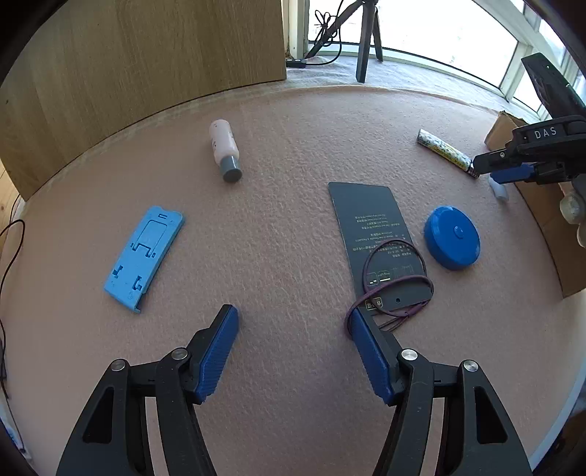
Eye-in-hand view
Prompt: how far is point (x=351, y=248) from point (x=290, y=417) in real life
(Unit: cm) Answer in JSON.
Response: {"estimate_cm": 11.5}

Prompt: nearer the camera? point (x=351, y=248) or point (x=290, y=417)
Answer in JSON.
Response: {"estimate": "point (x=290, y=417)"}

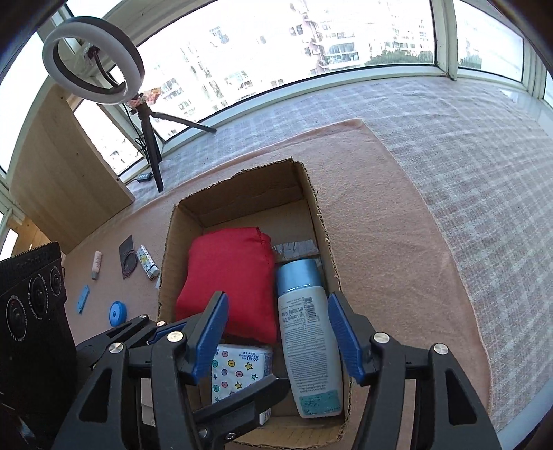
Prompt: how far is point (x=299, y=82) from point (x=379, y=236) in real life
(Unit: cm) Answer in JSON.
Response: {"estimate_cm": 43.3}

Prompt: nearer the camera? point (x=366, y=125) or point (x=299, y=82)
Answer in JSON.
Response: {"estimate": "point (x=366, y=125)"}

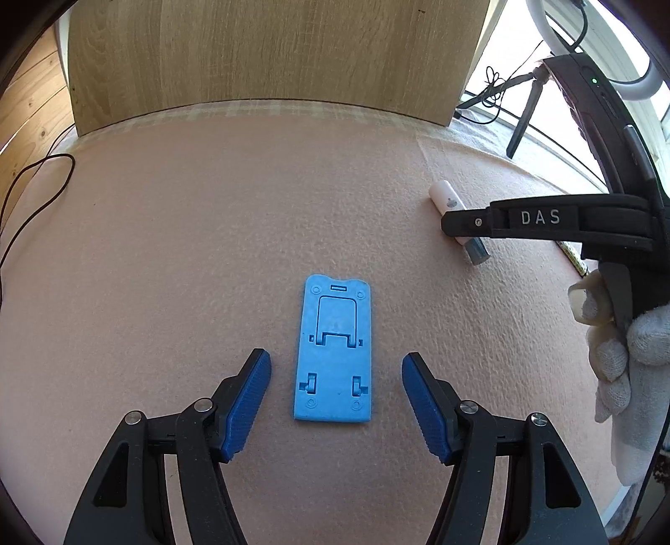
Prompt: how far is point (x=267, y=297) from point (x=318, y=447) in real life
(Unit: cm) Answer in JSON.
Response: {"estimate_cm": 8.9}

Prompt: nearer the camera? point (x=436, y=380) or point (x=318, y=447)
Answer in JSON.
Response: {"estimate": "point (x=436, y=380)"}

